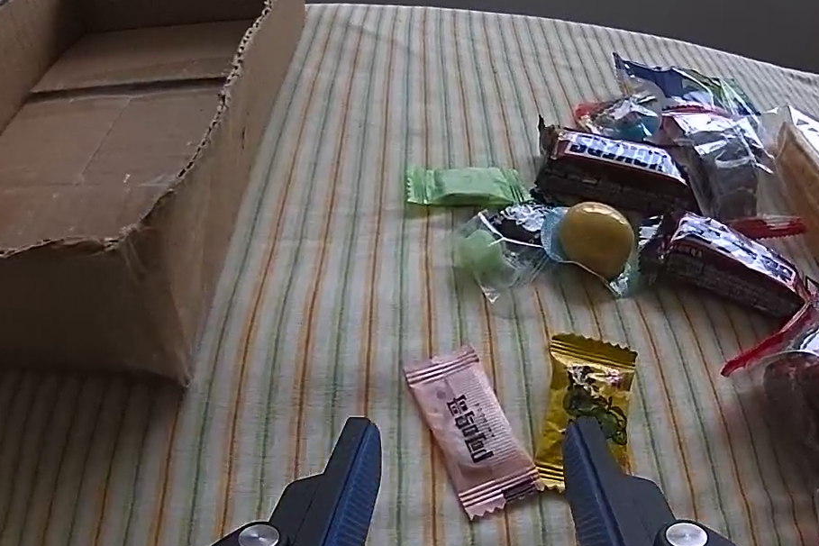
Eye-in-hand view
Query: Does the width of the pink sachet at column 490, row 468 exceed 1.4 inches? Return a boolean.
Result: false
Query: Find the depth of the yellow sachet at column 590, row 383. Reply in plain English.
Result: The camera is 6.1 inches from the yellow sachet at column 590, row 383.
